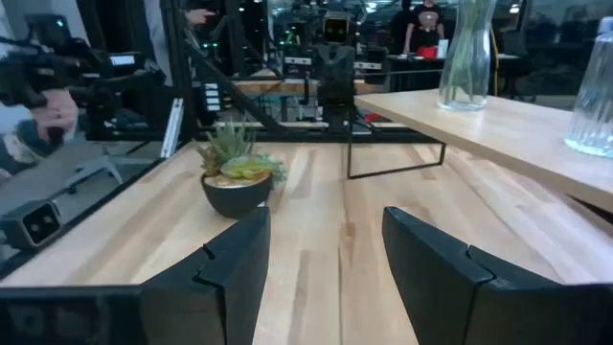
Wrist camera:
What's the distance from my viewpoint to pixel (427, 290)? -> 7.6 centimetres
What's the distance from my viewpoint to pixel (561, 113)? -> 36.4 centimetres
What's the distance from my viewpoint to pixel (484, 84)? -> 38.0 centimetres
